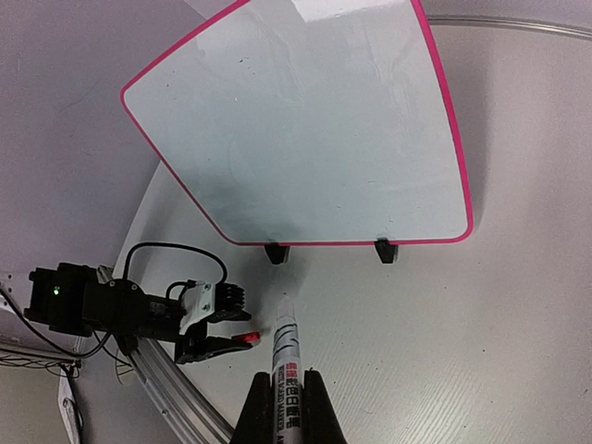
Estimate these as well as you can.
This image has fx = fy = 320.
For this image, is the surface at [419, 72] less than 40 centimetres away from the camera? yes
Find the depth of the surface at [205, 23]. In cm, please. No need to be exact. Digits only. 22
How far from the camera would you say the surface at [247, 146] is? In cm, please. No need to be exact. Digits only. 31
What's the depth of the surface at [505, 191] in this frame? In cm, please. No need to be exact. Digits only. 30
